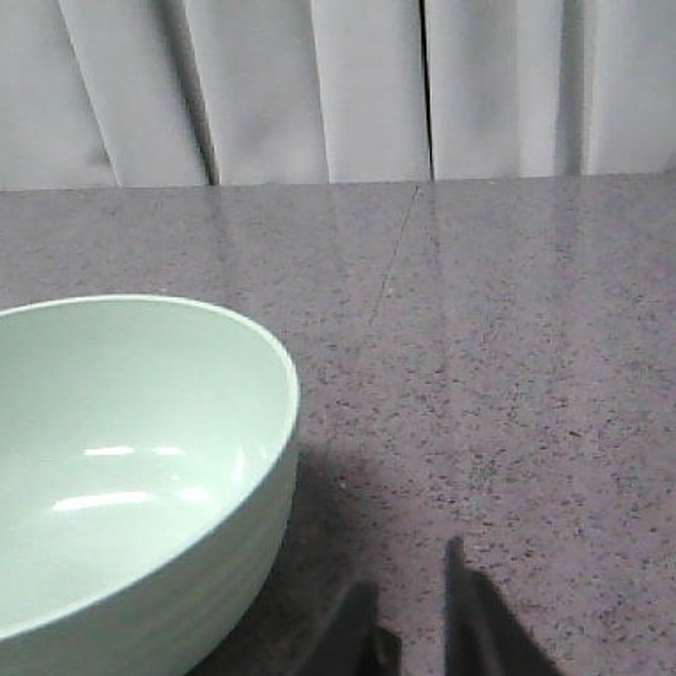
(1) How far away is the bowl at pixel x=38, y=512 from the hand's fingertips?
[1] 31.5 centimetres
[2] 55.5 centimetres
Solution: 1
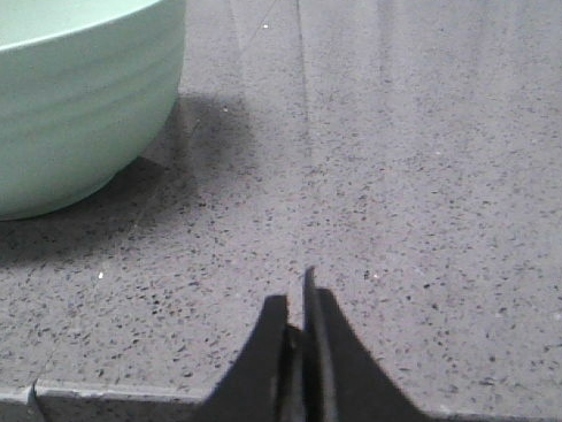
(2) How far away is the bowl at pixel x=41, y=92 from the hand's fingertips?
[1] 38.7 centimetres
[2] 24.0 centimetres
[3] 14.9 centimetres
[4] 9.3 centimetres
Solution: 3
